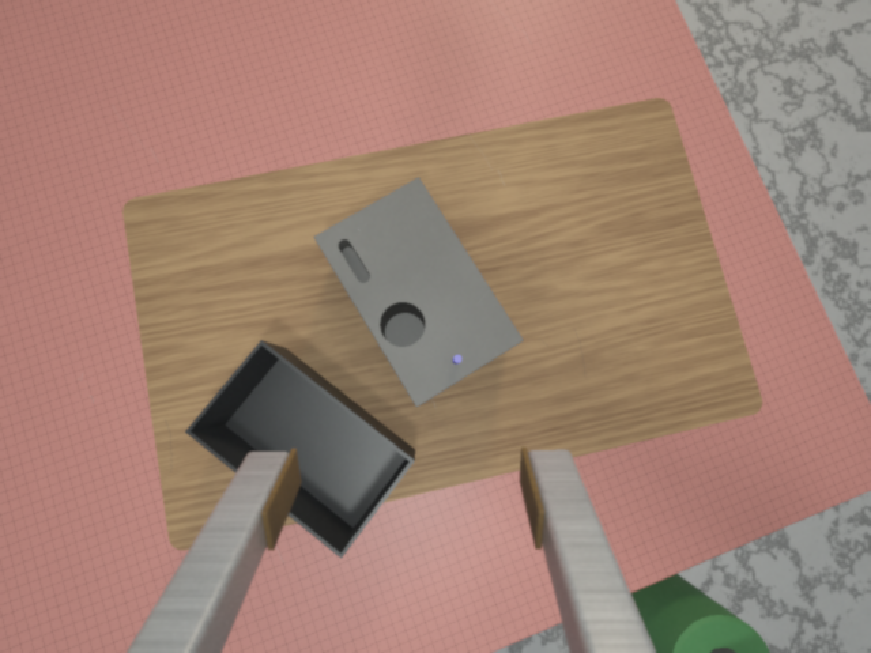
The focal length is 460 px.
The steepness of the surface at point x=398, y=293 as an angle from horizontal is 0°.
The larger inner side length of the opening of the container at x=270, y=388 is 6in.
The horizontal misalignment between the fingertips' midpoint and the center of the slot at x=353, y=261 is 5in.
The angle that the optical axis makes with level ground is 82°.
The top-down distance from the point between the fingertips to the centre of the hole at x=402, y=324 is 3in.
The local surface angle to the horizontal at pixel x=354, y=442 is 0°.
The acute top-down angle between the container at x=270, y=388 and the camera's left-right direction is 37°.
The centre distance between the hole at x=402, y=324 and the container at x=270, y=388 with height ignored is 5in.
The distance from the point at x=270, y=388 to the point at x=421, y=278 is 7in.
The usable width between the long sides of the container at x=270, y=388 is 3in.
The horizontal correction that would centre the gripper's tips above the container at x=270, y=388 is 4in.
